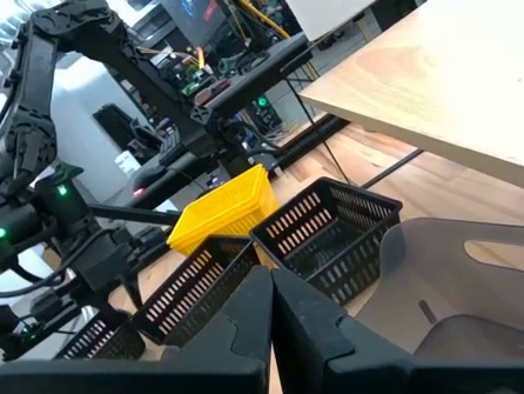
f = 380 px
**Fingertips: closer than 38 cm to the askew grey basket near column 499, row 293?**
Yep

